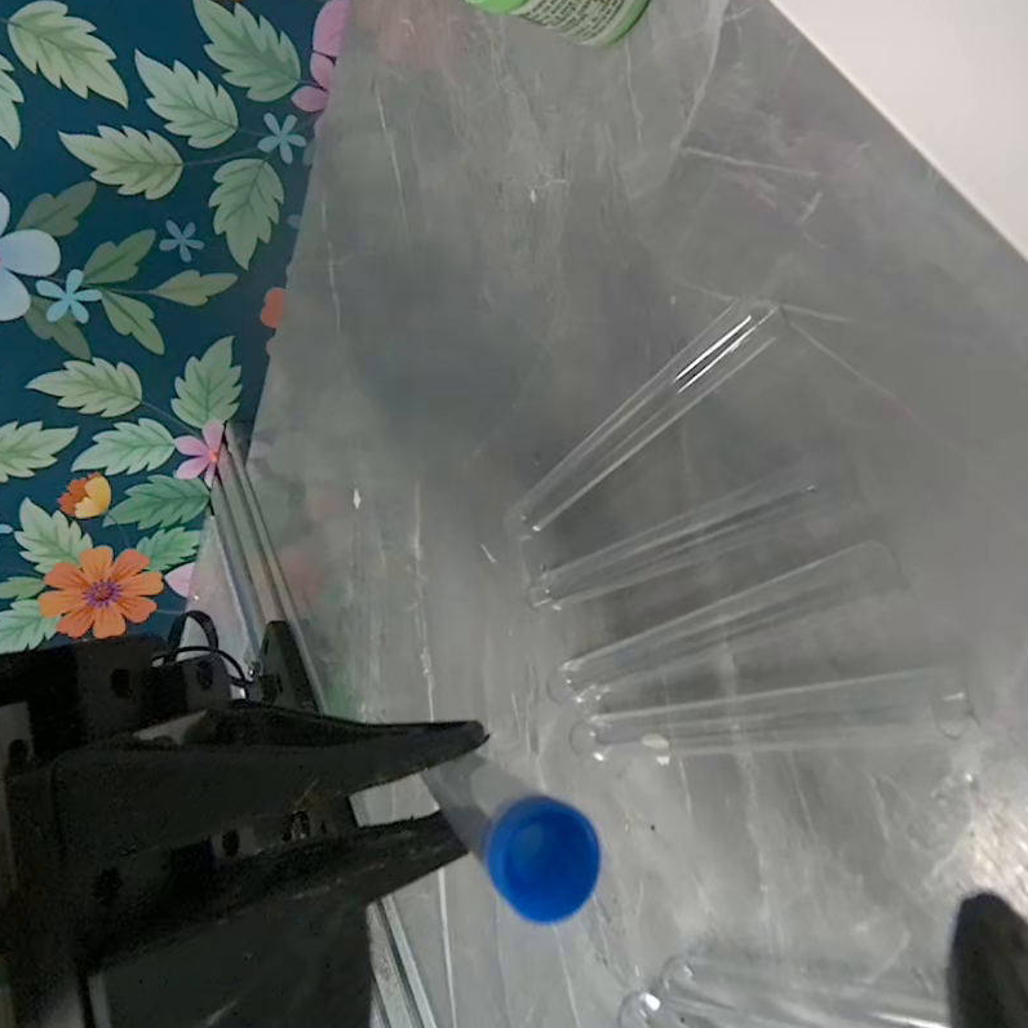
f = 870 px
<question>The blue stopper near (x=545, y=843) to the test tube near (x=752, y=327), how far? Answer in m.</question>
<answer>0.16 meters</answer>
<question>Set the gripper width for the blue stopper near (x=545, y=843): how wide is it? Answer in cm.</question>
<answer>2 centimeters</answer>
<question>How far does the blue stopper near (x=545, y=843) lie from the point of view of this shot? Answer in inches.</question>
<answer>5 inches</answer>
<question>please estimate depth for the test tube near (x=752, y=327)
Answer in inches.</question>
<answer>10 inches</answer>
